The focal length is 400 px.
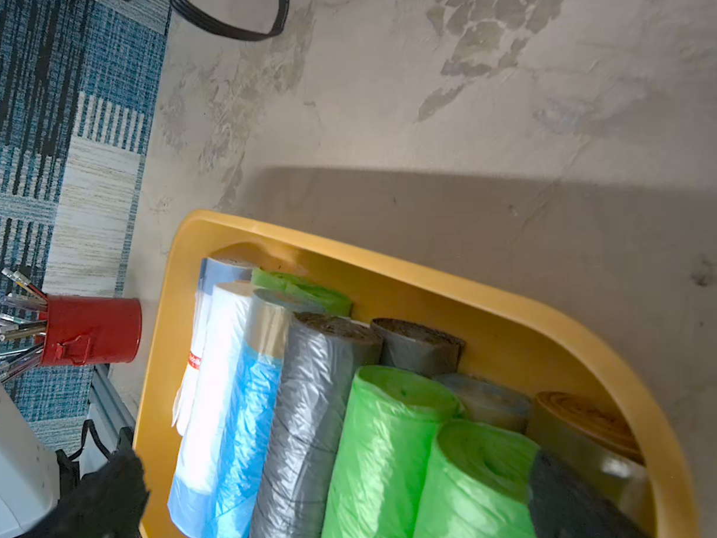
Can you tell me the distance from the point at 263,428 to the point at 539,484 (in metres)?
0.15

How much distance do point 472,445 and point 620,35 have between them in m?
0.18

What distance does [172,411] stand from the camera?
0.36 metres

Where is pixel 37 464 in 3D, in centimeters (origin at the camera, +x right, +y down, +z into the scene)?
(-29.7, 16.8, 35.5)

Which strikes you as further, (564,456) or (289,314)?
(289,314)

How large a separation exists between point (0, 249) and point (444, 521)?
2.519 feet

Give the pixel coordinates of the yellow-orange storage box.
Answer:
(572, 323)

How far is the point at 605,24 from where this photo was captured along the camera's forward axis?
189mm

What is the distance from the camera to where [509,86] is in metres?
0.22

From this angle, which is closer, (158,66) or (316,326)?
(316,326)

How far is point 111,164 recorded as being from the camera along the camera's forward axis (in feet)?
2.24

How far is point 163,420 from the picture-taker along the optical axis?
0.36m

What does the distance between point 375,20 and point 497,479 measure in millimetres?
294

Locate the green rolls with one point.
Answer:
(418, 506)

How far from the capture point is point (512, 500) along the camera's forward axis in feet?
0.39

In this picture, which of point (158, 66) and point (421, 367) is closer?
point (421, 367)

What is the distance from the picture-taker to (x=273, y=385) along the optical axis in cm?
21.3

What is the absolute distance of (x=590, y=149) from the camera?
18.9 centimetres

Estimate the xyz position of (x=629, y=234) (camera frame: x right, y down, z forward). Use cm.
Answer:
(11.5, -1.4, 17.7)
